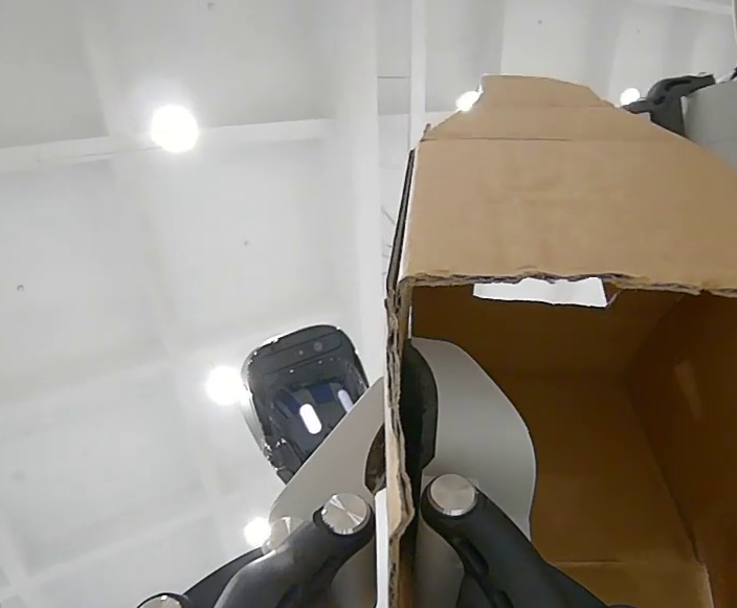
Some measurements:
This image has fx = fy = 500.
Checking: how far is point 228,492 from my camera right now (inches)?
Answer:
Approximately 146.1 in.
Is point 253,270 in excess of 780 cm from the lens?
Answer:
no
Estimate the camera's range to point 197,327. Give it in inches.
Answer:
The depth is 132.6 in.
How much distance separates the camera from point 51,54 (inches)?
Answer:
About 115.1 in.
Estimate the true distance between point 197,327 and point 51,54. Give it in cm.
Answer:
Straight line: 164.9 cm.
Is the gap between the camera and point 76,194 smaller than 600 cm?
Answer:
yes
